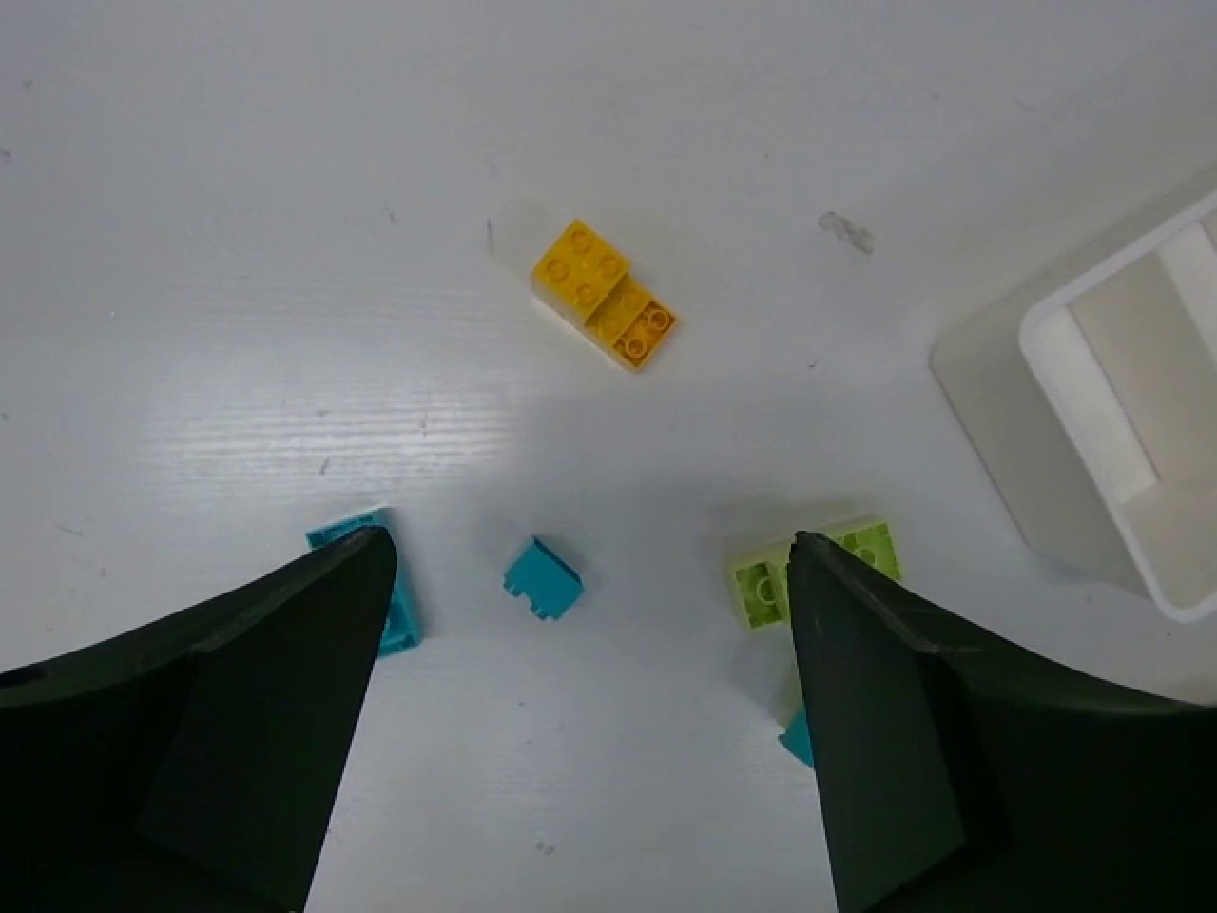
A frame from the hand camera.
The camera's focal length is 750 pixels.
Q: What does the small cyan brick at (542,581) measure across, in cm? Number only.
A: 3.2
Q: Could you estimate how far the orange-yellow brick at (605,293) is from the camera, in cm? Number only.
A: 31.7
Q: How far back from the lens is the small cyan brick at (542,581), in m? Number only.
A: 0.327
